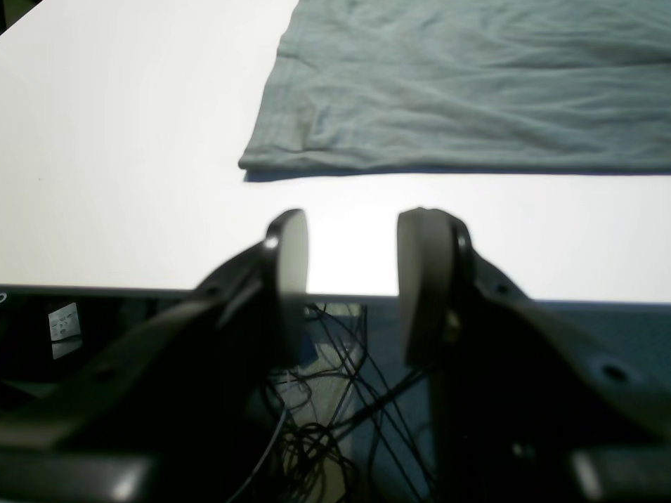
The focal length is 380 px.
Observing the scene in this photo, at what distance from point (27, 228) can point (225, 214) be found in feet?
0.35

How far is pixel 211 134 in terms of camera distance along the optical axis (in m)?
0.24

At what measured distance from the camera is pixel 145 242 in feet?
0.64

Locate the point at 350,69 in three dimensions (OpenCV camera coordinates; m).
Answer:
(0.010, -0.121, 0.255)

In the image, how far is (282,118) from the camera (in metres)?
0.23

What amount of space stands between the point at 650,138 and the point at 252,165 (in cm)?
21.3

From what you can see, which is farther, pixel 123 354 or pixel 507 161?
pixel 507 161

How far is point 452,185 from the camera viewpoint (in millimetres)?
193

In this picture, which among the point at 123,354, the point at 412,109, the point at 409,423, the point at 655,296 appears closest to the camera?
the point at 123,354

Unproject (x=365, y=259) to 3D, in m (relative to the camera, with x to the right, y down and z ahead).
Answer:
(0.014, 0.004, 0.173)

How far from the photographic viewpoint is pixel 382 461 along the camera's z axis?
73.6 cm

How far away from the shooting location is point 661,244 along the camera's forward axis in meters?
0.16

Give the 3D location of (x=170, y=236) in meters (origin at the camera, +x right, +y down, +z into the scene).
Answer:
(-0.081, -0.007, 0.194)

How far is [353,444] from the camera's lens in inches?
30.07

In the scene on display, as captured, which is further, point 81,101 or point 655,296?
point 81,101

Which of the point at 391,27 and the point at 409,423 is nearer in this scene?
the point at 391,27

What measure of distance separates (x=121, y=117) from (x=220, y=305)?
0.771ft

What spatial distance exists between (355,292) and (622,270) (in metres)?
0.11

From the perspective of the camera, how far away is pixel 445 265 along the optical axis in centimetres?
9.0

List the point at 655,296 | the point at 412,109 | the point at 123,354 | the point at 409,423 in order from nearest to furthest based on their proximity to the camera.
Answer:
the point at 123,354 < the point at 655,296 < the point at 412,109 < the point at 409,423

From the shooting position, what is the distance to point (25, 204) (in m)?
0.23

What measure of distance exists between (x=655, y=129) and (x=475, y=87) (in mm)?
100

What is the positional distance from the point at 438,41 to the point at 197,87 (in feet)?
0.56
